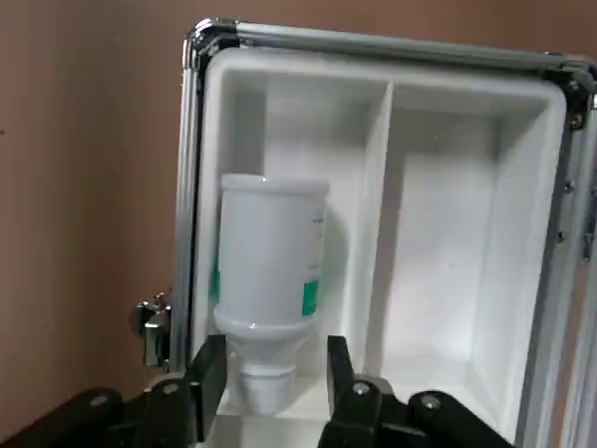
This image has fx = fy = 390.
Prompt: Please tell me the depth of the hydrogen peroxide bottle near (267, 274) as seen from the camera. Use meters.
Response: 0.148 m

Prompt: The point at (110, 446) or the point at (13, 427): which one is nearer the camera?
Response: the point at (110, 446)

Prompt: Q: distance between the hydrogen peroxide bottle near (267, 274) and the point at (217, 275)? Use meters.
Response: 0.024 m

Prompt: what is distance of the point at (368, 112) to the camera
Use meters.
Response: 0.180 m

